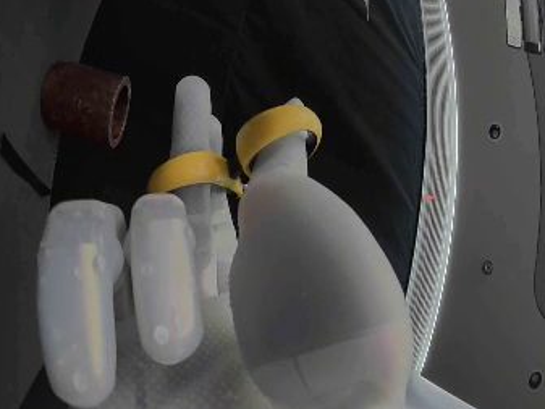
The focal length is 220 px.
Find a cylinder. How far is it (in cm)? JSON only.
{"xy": [86, 102], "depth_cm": 21.9}
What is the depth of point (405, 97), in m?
1.11
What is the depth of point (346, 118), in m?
0.91
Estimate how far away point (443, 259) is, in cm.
100.8
